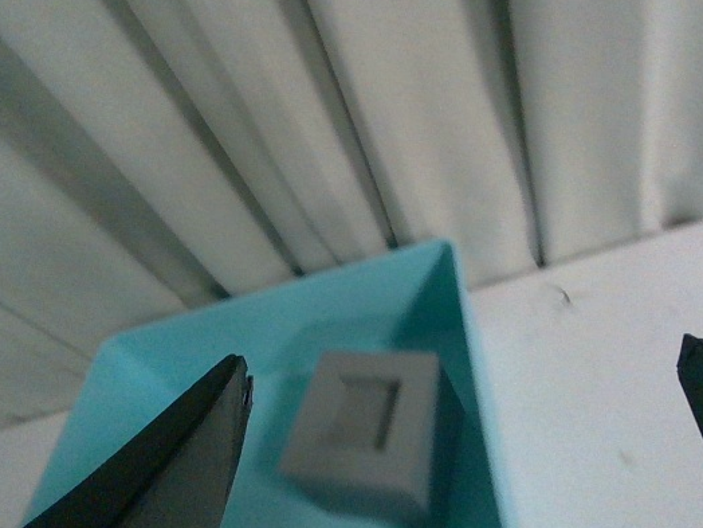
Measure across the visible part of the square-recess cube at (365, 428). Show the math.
True size ~ 10.7 cm
Endpoints: (296, 417), (455, 444)
Size in the image = sqrt((455 - 296)**2 + (444 - 417)**2) = 161 px
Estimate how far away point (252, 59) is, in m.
0.299
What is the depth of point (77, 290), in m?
0.425
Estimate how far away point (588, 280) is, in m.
0.451
